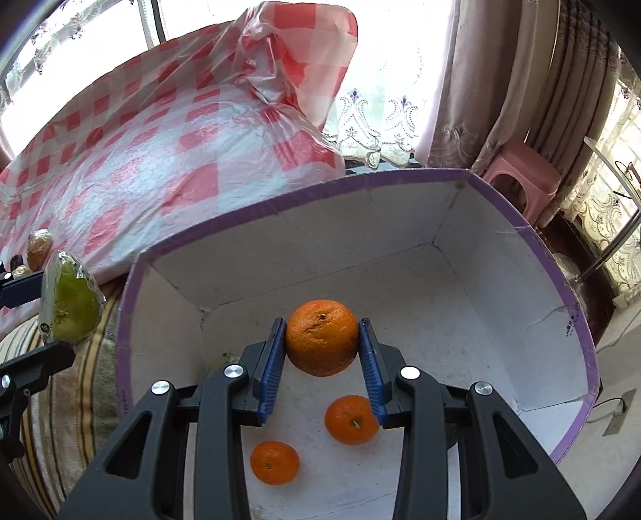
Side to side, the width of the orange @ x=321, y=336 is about 33 mm.
